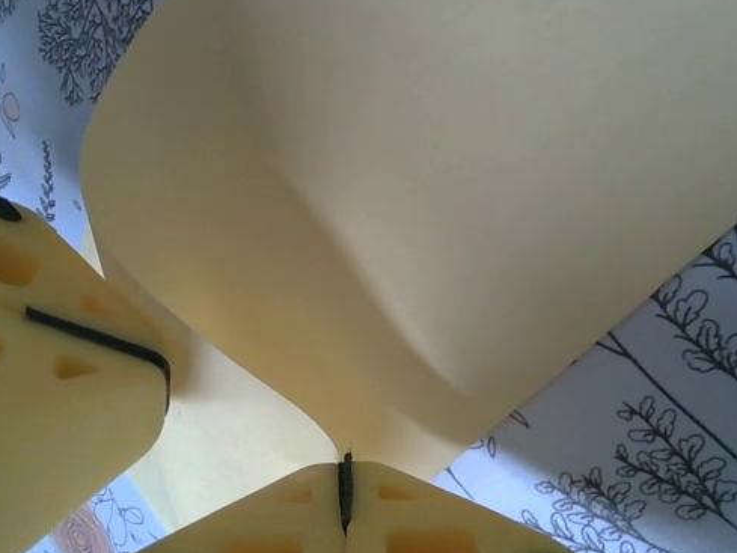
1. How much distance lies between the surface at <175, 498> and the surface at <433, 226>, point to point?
About 10.0 cm apart.
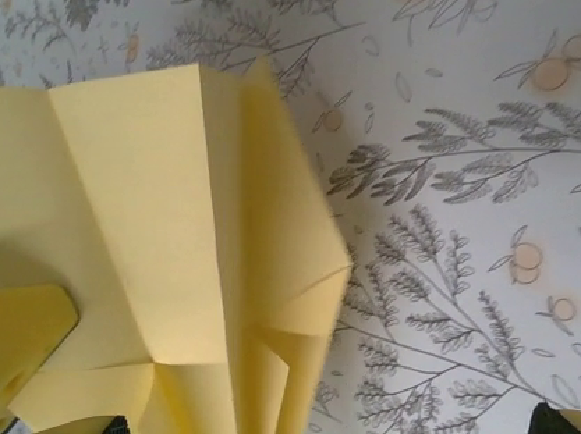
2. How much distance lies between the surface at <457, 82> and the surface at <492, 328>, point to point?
About 8.9 cm apart.
